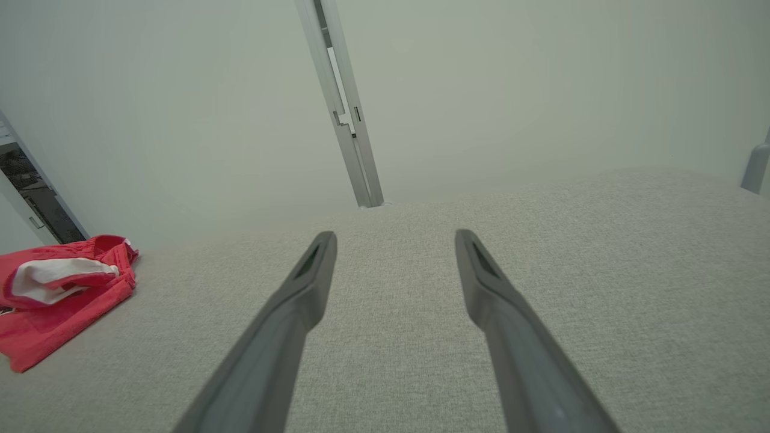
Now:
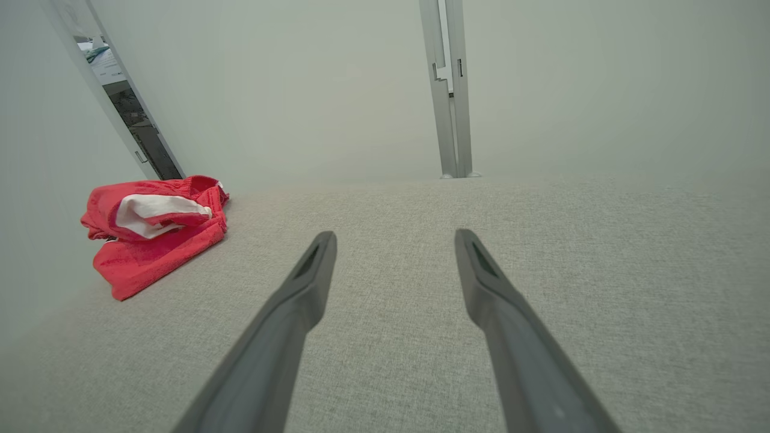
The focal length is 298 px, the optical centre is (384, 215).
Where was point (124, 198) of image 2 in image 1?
[20, 266]
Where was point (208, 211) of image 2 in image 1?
[114, 270]
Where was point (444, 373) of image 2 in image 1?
[328, 368]
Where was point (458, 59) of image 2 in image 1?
[355, 106]
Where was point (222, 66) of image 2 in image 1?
[126, 122]
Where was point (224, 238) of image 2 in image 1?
[132, 294]
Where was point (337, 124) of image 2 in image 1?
[252, 169]
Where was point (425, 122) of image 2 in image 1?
[334, 162]
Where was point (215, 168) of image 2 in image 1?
[124, 225]
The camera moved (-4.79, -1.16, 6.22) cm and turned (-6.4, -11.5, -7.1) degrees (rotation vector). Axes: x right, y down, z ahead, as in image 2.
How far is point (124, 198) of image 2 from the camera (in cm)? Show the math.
In image 1: (20, 266)
Lens distortion: too large to triangulate
Estimated depth ≈ 35.7 cm
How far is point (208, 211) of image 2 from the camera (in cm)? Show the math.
In image 1: (114, 270)
Lens distortion: too large to triangulate
Estimated depth ≈ 44.1 cm
